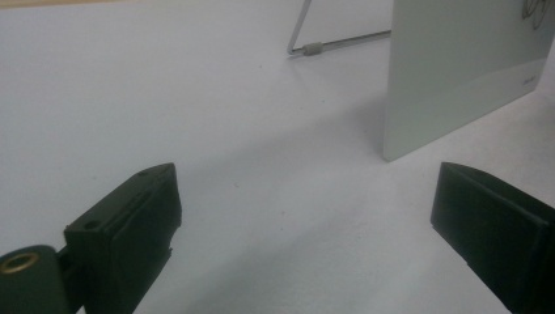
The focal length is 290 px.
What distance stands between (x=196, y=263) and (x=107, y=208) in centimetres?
8.1

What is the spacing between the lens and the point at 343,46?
12.30 inches

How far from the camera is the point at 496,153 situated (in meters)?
0.207

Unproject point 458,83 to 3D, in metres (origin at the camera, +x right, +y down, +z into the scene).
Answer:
(0.129, -0.053, 0.201)

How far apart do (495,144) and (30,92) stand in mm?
353

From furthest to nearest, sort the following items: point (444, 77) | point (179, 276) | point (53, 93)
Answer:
point (53, 93) > point (444, 77) > point (179, 276)

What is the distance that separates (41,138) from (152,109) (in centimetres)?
7.0

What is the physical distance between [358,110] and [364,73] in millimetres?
64

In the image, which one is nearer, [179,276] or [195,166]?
[179,276]

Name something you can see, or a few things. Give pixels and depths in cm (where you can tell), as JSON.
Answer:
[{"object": "small upright whiteboard", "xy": [458, 72], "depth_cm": 19.6}, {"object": "wire stand", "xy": [314, 46]}]

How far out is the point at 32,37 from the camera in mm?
265

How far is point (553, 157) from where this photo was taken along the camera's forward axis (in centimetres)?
21.0

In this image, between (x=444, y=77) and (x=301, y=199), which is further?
(x=444, y=77)

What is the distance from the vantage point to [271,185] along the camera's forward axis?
17.1 cm

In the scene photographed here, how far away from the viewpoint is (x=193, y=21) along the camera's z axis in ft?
1.060

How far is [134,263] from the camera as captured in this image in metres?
0.063

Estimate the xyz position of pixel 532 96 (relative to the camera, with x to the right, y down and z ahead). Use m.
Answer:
(0.244, -0.059, 0.271)

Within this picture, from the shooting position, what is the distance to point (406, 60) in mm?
163
